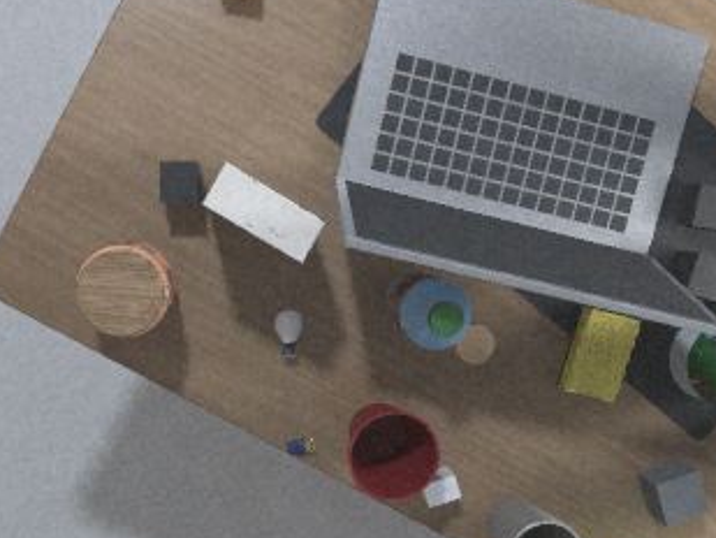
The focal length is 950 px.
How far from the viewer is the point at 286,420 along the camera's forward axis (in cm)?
94.8

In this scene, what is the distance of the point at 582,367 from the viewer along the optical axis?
95.7 cm

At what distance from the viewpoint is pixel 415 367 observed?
0.963 m

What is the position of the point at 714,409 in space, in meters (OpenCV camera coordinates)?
(0.376, 0.149, 1.007)

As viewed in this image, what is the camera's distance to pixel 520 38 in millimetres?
944

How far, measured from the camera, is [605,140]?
960 mm

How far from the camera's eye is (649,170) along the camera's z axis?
969mm

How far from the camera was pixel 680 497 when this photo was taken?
0.959 metres

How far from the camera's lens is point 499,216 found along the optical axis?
95.1 cm

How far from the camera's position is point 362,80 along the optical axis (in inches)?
36.46

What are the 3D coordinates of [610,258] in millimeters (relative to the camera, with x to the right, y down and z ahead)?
(237, -8, 909)
